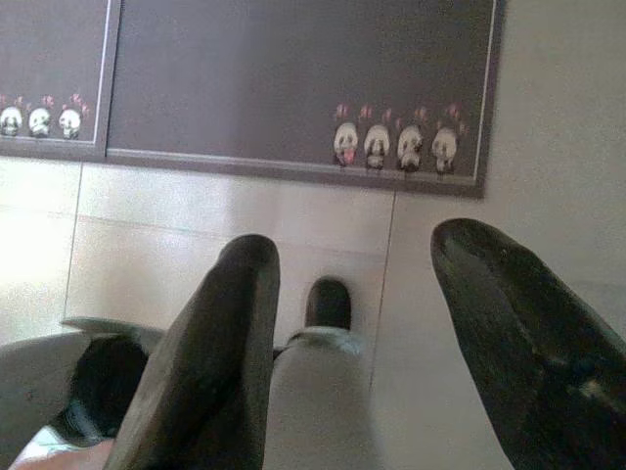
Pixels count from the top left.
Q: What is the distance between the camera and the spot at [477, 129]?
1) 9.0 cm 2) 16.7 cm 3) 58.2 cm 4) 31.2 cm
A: 3
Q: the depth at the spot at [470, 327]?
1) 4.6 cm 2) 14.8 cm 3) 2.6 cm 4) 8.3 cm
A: 4
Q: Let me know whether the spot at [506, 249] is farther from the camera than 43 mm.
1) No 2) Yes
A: 2
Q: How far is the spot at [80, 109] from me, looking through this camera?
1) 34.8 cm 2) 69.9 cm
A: 2
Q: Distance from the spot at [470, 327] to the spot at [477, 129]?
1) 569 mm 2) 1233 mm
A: 1
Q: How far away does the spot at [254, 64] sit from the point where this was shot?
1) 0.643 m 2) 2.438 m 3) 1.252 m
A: 1
